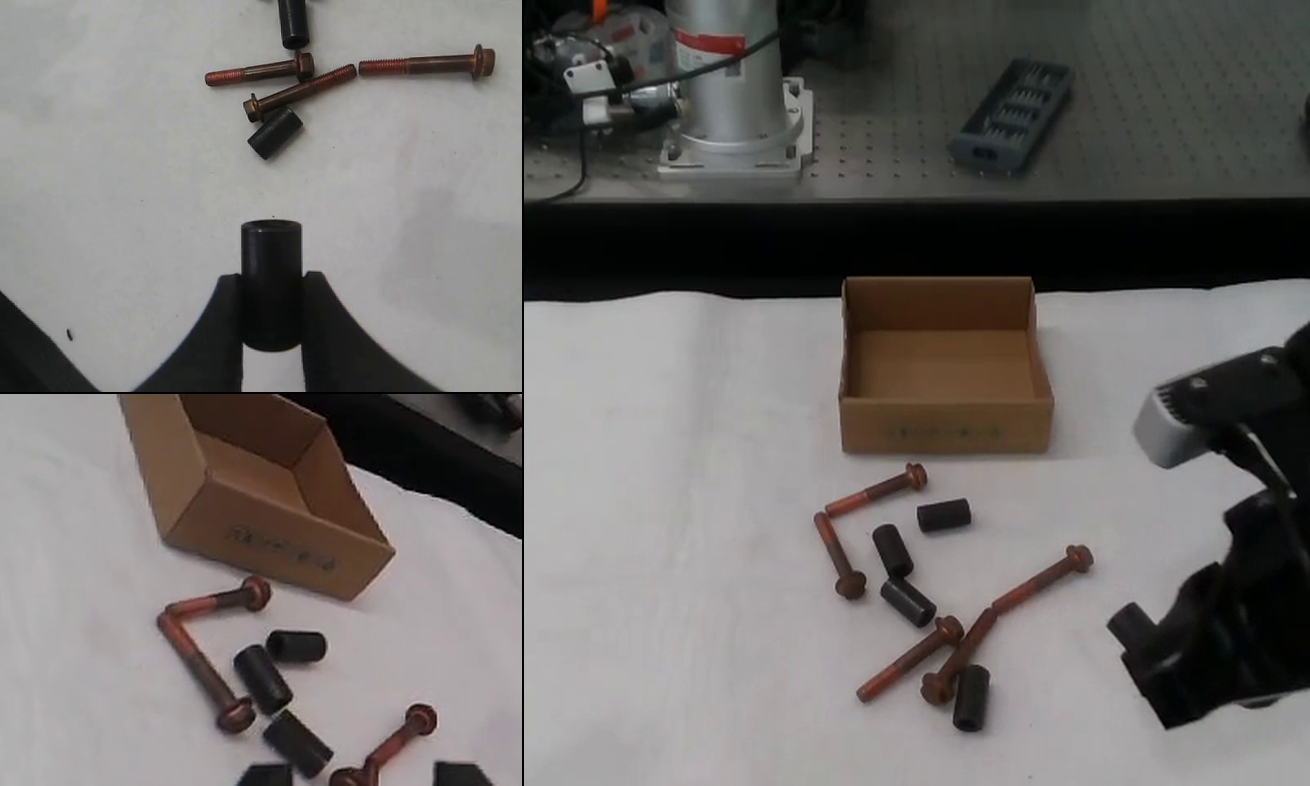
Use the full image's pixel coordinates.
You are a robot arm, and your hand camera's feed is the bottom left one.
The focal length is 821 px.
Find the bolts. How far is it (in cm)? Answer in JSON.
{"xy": [199, 663], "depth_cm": 39.9}
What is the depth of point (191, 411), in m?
0.579
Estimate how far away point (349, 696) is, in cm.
48.0
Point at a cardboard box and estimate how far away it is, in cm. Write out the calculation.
Location: (255, 540)
Edge pixels: (125, 420), (393, 557)
Apparent size = √((393 - 125)² + (557 - 420)²) = 301 px
Real size ≈ 19.0 cm
Distance = focal length · real size / apparent size = 821 · 19.0 / 301 = 51.8 cm
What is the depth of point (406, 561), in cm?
66.5
